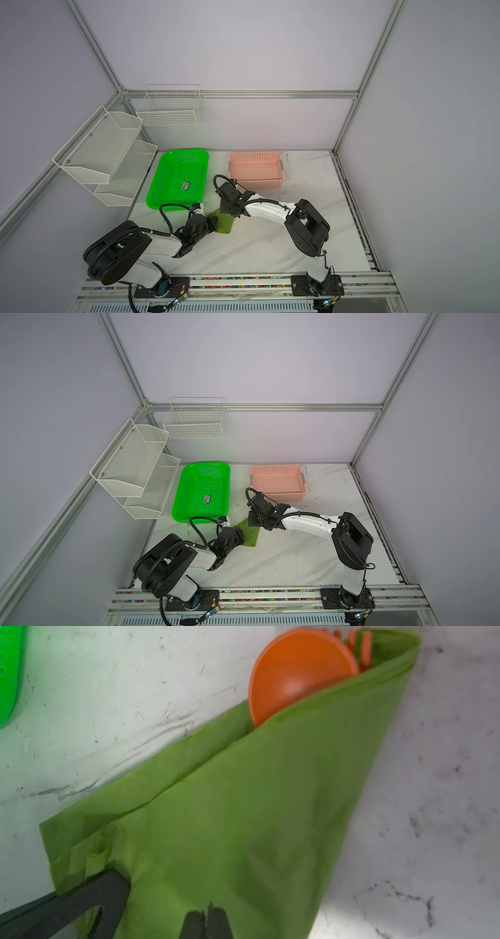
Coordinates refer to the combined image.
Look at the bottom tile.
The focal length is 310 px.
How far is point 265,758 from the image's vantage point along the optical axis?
121 mm

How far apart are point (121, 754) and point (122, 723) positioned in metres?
0.01

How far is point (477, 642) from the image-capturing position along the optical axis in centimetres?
11.4

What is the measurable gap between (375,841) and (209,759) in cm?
7.1

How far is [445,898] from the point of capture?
12.3 cm

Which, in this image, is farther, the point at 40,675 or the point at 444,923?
the point at 40,675

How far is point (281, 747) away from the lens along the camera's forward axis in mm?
118

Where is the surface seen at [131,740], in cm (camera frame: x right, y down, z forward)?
(-6.1, -2.0, 14.9)

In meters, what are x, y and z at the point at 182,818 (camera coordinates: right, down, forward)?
(-0.031, 0.014, 0.137)

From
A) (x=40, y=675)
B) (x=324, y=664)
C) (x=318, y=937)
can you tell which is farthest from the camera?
(x=40, y=675)

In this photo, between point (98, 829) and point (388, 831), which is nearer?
point (388, 831)

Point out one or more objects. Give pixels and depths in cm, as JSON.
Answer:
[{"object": "napkin", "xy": [244, 816], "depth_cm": 12.7}, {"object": "orange spoon", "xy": [296, 673], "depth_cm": 11.0}]

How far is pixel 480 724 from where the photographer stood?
115 mm

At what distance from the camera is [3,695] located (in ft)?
0.49

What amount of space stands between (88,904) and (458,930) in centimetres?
14.3

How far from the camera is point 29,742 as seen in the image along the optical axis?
0.17 m

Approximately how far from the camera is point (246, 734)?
130mm
